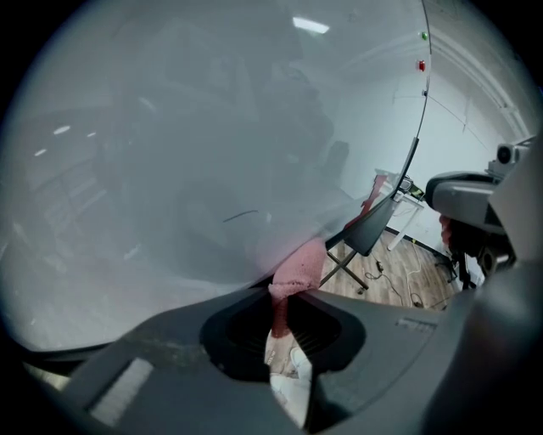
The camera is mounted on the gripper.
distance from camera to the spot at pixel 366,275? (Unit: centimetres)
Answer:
104.3
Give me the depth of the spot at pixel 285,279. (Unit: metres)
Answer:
0.095
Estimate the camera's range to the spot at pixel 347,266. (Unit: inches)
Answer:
43.5
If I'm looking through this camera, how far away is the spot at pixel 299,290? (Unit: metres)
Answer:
0.091
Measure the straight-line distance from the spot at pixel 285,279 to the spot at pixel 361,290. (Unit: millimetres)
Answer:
1233
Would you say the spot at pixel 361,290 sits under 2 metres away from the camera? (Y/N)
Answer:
Y.
